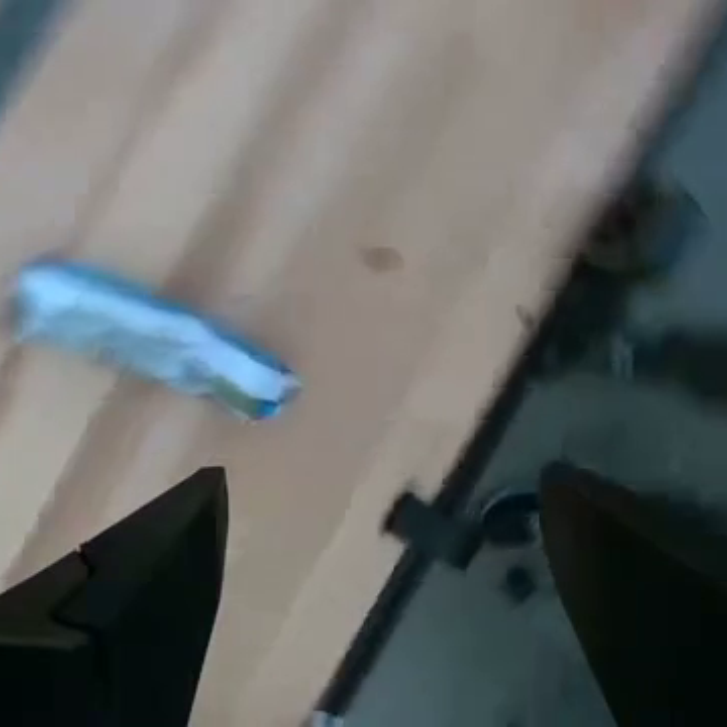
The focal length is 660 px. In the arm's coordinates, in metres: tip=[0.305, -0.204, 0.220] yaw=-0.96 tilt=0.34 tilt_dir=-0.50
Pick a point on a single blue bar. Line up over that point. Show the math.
Single blue bar: pixel (154, 344)
Where the gripper would land: (207, 327)
Offset right in the picture: about -0.024 m
Offset up in the picture: about -0.008 m
Picture right, in the arm's axes = (cos(yaw), sin(yaw)) = (cos(-0.96), sin(-0.96)) = (0.574, -0.819)
Picture up, in the arm's axes = (-sin(yaw), cos(yaw)) = (0.819, 0.574)
Move = offset right * picture right + offset up * picture up = -0.024 * (0.574, -0.819) + (-0.008) * (0.819, 0.574) = (-0.020, 0.015) m
Goal = tip + move = (0.305, -0.204) + (-0.020, 0.015) = (0.285, -0.189) m
Distance to move = sqrt((-0.020)^2 + 0.015^2) = 0.025 m
Lined up already (within 0.02 m)? 0.025 >= 0.02, so no
